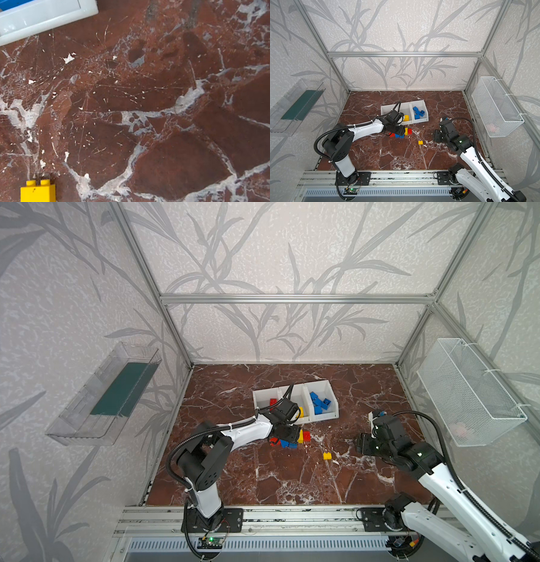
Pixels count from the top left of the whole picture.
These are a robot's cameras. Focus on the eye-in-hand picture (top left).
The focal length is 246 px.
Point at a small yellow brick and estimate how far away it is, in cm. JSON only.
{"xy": [37, 194], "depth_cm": 24.3}
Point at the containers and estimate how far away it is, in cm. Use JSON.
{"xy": [35, 20], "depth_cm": 24.7}
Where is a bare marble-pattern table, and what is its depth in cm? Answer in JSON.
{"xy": [254, 118], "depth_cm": 22.1}
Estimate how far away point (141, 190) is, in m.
0.24
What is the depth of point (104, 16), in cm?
27.0
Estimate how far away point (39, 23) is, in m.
0.25
